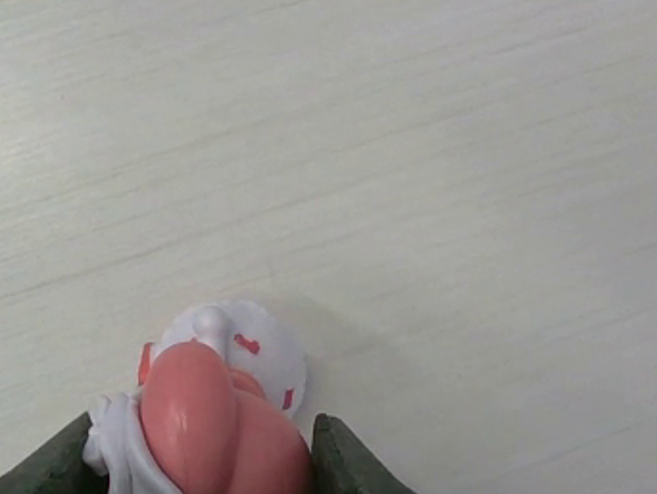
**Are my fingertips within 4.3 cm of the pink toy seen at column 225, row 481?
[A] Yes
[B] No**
[A] Yes

